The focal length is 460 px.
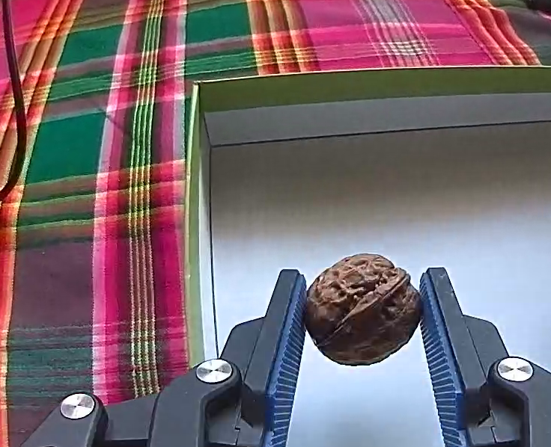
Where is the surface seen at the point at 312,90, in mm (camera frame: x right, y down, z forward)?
(13, -50, 167)

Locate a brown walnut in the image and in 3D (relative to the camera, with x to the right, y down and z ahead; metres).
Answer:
(363,319), at (0.020, 0.023, 0.107)

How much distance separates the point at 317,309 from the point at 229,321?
0.148 feet

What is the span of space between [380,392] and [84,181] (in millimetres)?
140

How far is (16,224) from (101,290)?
0.053 meters

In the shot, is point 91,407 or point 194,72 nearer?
point 91,407

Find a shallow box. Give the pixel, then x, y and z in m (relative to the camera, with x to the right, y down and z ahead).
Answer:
[406, 106], at (0.052, -0.047, 0.175)

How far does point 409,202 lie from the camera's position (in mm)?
171

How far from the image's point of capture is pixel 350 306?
0.109 m

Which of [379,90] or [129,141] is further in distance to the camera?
[129,141]

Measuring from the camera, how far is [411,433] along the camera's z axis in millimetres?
127

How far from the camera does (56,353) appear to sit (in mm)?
146

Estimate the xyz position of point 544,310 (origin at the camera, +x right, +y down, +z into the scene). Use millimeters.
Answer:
(94, 34, 144)

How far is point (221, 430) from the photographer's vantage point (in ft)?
0.247

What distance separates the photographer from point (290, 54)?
22.0 cm

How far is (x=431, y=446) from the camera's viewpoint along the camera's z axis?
12.4cm

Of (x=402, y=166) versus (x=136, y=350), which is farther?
(x=402, y=166)

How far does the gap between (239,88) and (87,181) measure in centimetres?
7.6

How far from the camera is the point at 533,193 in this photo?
6.69 inches
